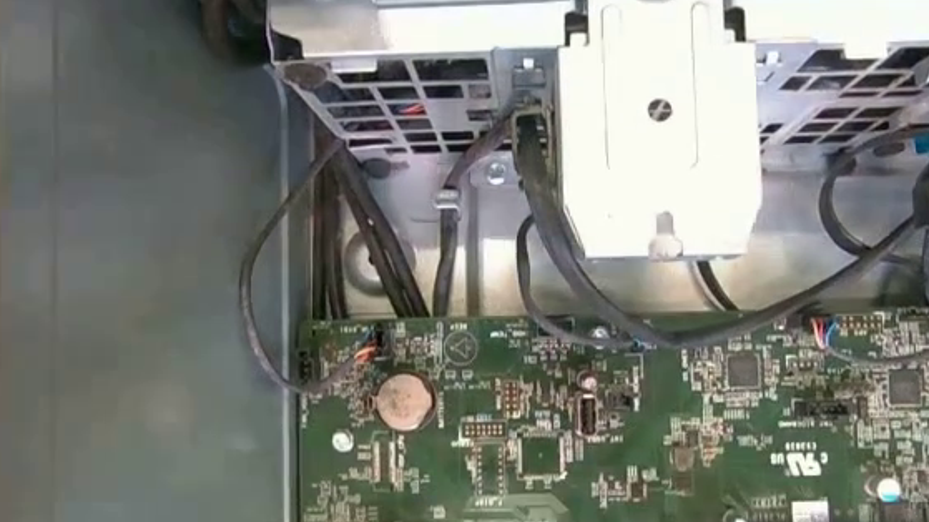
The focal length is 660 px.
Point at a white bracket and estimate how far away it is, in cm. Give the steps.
Pixel: (657, 132)
Opposite edges: (554, 90), (755, 90)
Span in the image = 755 - 554 = 201 px
True span ≈ 4.9 cm
Depth = focal length * true span / span in the image = 660 * 4.9 / 201 = 16.1 cm
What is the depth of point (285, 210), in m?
0.217
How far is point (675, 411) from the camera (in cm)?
23.8
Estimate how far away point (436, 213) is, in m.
0.260
